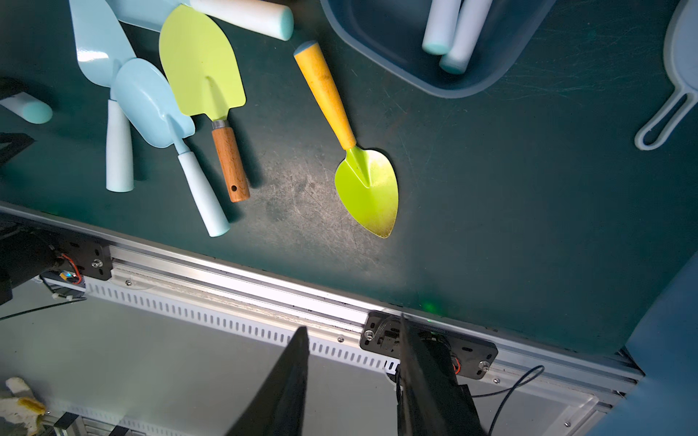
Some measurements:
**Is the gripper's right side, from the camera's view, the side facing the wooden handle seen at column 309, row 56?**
No

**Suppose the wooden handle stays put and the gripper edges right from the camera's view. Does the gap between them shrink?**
No

